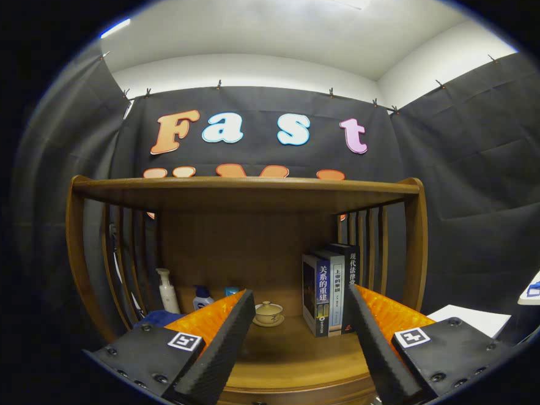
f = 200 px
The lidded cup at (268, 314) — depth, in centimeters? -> It's roughly 44.7 centimeters from the lens.
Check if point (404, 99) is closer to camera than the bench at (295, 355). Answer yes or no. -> no
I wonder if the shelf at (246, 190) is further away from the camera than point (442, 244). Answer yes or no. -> no
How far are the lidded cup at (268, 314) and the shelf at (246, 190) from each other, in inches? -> That's roughly 15.8 inches.
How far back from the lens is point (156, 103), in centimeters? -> It's 102.8 centimeters away.
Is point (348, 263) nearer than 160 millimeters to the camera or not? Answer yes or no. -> no
